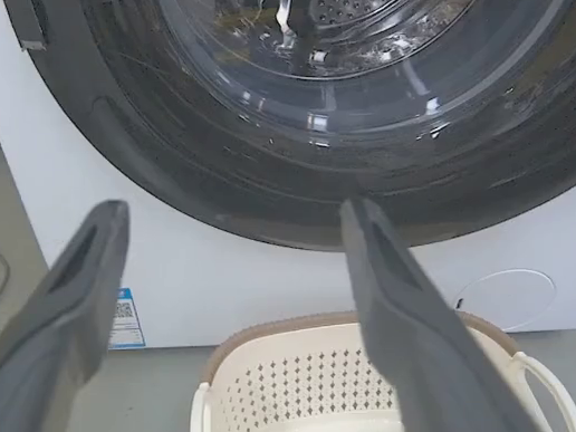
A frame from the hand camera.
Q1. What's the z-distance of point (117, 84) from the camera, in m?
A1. 0.394m

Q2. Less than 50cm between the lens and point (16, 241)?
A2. no

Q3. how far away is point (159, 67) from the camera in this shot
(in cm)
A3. 40.1cm

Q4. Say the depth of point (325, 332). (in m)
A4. 0.545m

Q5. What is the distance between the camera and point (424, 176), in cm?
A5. 45.6cm

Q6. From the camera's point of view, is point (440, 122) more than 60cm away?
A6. no

